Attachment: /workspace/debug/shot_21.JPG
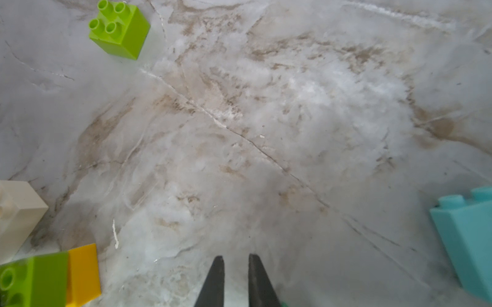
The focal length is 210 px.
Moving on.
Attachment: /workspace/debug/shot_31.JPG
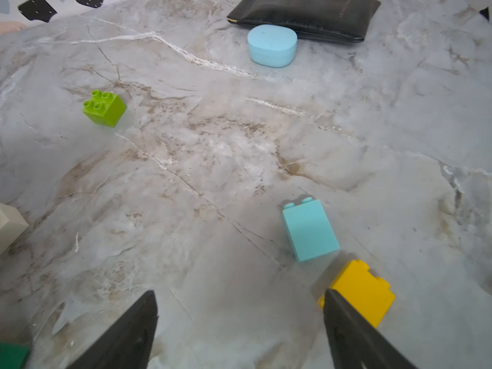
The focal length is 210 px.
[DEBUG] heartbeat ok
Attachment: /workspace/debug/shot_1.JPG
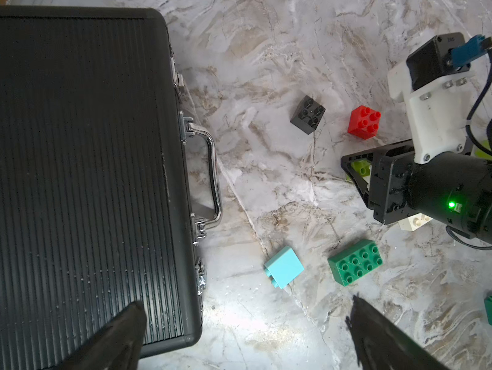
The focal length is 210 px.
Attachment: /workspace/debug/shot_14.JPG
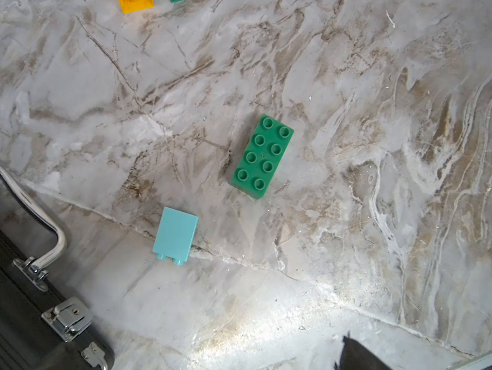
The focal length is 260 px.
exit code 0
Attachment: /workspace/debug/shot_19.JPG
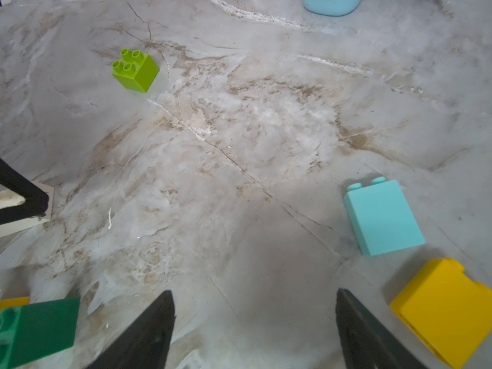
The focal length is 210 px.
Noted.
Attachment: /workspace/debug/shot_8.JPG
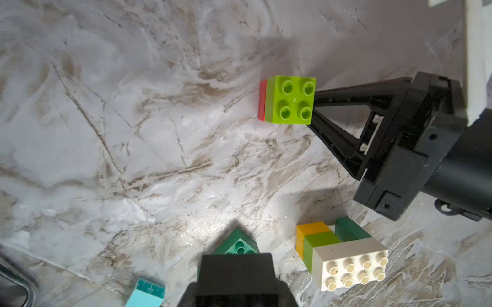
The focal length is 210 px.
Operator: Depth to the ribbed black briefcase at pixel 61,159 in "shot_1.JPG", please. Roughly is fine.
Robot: It's roughly 7 inches from the lens.
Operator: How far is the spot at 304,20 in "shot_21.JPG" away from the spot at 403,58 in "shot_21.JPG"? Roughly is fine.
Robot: 3 inches or so.
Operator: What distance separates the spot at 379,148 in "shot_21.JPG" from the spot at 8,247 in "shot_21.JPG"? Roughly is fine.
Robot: Somewhere around 10 inches.
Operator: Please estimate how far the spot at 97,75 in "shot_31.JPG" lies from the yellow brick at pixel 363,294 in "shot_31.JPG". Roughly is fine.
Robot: It comes to 15 inches.
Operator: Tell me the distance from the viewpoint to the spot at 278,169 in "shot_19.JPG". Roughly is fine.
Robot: 7 inches or so.
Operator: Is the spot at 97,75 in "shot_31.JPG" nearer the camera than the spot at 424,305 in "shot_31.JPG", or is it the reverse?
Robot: Pretty sure it's the spot at 424,305 in "shot_31.JPG".
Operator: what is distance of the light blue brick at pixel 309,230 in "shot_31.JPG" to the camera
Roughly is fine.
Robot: It's about 6 inches away.
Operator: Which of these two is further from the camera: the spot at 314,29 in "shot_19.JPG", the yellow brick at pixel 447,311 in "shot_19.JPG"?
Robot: the spot at 314,29 in "shot_19.JPG"
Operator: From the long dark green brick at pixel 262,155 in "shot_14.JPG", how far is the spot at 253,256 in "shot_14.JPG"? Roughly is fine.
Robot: About 3 inches apart.
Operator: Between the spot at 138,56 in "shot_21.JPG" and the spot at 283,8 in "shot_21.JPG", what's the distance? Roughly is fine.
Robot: Looks like 5 inches.
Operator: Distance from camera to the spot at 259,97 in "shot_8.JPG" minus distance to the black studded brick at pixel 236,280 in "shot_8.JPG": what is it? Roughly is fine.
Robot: by 4 inches
